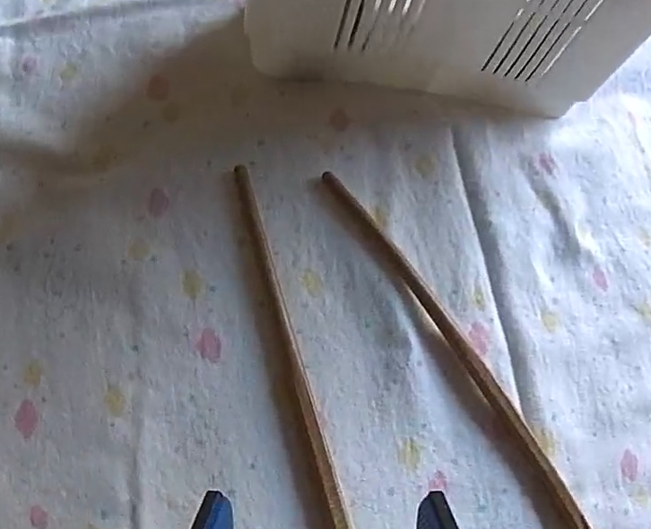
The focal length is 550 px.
Q1. Estimate how far from the lens the spot at 586,59 is.
A1. 174 millimeters.

Q2. distance from camera to the spot at 116,349?
A2. 153 millimeters.

Q3. Order the spot at 19,148 and the spot at 43,492 by distance to the camera: which is closest?
A3. The spot at 43,492.

Q4. Looking at this photo, what's the depth of the spot at 614,319?
A4. 185 millimeters.

